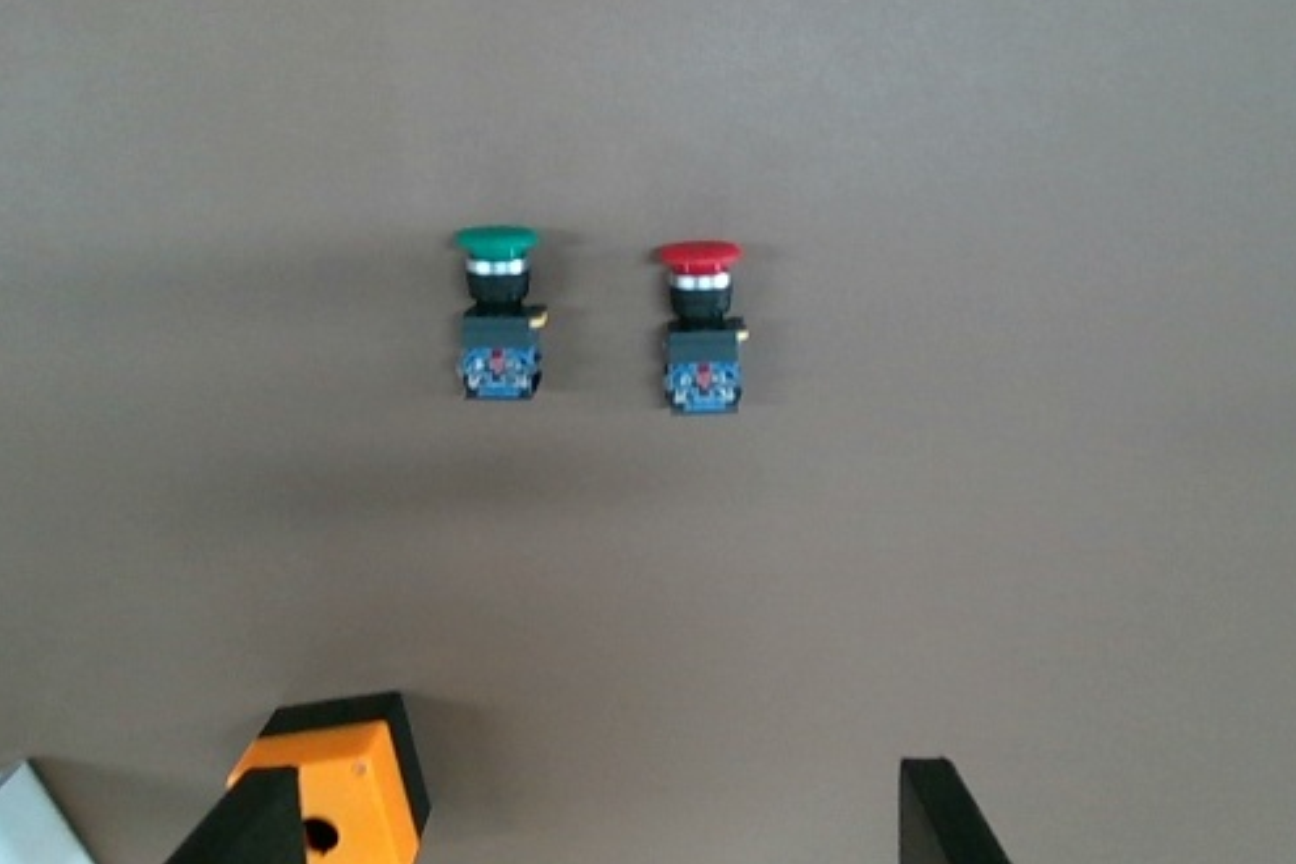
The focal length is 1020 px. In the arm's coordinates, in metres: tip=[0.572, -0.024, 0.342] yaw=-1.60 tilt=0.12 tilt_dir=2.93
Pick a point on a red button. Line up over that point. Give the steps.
Red button: at (702, 323)
Where the gripper would land: (654, 368)
Gap right in the picture ≈ 0.023 m
Gap up in the picture ≈ 0.026 m
Picture right, in the arm's axes = (cos(yaw), sin(yaw)) = (cos(-1.60), sin(-1.60)) = (-0.029, -1.000)
Picture up, in the arm's axes = (-sin(yaw), cos(yaw)) = (1.000, -0.029)
Move = gap right · picture right + gap up · picture up = 0.023 · (-0.029, -1.000) + 0.026 · (1.000, -0.029) = (0.025, -0.024) m
New position = tip + move = (0.572, -0.024) + (0.025, -0.024) = (0.597, -0.048) m
Distance to move = √(0.025² + (-0.024)²) = 0.035 m
Lined up already (within 0.02 m)? 0.035 ≥ 0.02, so no
